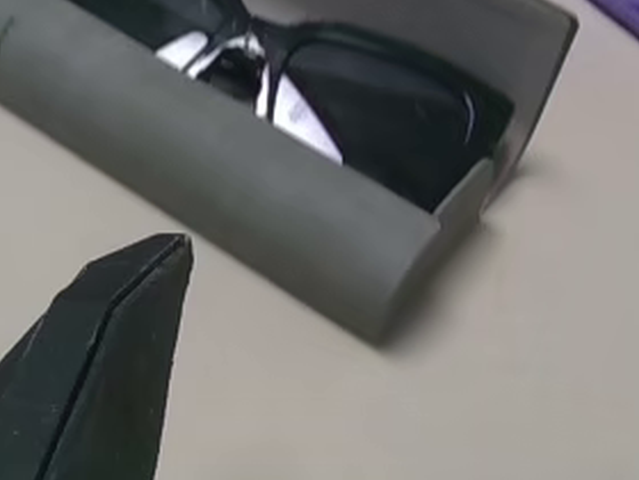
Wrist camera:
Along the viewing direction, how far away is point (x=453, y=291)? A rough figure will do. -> 22 cm
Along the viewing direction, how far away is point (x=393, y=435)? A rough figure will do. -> 19 cm
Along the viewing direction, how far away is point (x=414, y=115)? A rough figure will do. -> 24 cm
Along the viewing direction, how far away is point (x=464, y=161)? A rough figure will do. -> 23 cm
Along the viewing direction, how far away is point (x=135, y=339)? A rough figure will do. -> 10 cm
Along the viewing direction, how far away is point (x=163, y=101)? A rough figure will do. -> 21 cm
